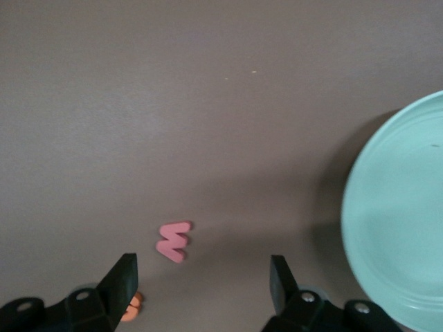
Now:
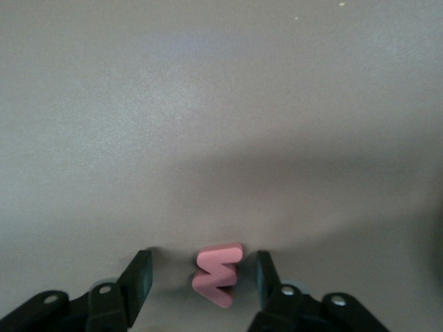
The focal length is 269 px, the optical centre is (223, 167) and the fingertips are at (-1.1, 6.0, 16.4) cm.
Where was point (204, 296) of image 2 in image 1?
[164, 254]
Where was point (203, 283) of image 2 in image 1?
[163, 246]
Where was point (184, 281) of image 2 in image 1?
[151, 245]
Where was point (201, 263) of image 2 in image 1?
[162, 233]
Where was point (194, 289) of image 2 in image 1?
[157, 250]
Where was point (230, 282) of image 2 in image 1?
[181, 245]
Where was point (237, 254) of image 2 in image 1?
[186, 227]
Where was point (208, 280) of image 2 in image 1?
[166, 244]
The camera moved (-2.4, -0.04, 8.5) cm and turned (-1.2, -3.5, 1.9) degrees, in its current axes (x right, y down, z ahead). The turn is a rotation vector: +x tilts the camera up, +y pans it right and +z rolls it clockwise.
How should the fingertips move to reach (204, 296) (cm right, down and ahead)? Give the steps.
In image 1: (164, 254)
Lens distortion: small
Without the rotation = (164, 254) rotated by (1.2, 3.5, -1.9) degrees = (184, 248)
Shift in y = 248 - 296 = -48 px
Pixels from centre = 248 - 167 = 81 px
Depth = (focal length * move down - pixels from centre * move ahead) / shift = (269 * (-0.04) - 81 * 8.5) / (-48) = (-10.76 - 688.5) / (-48) = -699.26 / (-48) = 14.6 cm
Right of the camera = (x - centre x) * depth / focal length = (204 - 223) * 14.6 / 269 = -1.0 cm
Down from the camera = (y - centre y) * depth / focal length = (296 - 167) * 14.6 / 269 = 7.0 cm
From the fingertips = (right, down, depth) - fingertips = (-1.0, 7.0, 14.6) - (-1.1, 6.0, 16.4) = (0.1, 1.0, -1.8) cm
Between the fingers? yes
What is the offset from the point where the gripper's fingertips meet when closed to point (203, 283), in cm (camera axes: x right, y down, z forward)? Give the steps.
In image 1: (163, 246)
Lens distortion: small
Without the rotation = (163, 246) rotated by (1.2, 3.5, -1.9) degrees = (183, 241)
Shift in y = 241 - 283 = -42 px
Pixels from centre = 241 - 167 = 74 px
Depth = (focal length * move down - pixels from centre * move ahead) / shift = (269 * (-0.04) - 74 * 8.5) / (-42) = (-10.76 - 629) / (-42) = -639.76 / (-42) = 15.2 cm
Right of the camera = (x - centre x) * depth / focal length = (203 - 223) * 15.2 / 269 = -1.1 cm
Down from the camera = (y - centre y) * depth / focal length = (283 - 167) * 15.2 / 269 = 6.6 cm
From the fingertips = (right, down, depth) - fingertips = (-1.1, 6.6, 15.2) - (-1.1, 6.0, 16.4) = (0.0, 0.6, -1.2) cm
Between the fingers? yes
